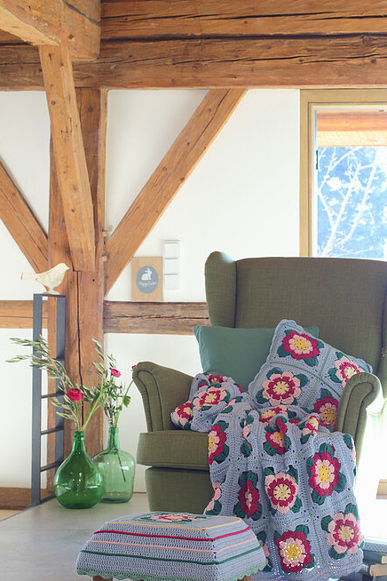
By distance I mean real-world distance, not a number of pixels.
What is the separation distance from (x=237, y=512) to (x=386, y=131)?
265 cm

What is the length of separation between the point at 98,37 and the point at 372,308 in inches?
87.3

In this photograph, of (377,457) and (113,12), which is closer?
(377,457)

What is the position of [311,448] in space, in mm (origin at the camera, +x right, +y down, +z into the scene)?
(412, 548, 3279)

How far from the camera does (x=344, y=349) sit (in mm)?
3859

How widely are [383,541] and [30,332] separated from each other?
102 inches

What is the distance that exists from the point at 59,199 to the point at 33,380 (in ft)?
3.32

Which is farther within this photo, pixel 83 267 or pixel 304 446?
pixel 83 267

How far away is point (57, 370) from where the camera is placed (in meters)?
4.90

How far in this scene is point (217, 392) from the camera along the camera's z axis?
359 cm

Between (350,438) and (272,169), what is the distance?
7.05 ft

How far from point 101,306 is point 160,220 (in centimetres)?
57

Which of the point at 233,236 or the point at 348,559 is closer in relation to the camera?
the point at 348,559

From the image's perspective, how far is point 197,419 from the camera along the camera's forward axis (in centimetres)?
352

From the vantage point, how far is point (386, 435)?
374cm

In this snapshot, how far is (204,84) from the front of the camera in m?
5.02

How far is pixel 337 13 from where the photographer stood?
4.88 metres

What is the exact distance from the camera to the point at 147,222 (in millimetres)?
5148

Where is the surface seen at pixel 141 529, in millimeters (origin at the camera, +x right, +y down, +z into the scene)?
(-159, 733, 2931)

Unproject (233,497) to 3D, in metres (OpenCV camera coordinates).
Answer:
(0.14, 0.72, 3.33)

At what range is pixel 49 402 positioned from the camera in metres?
5.16
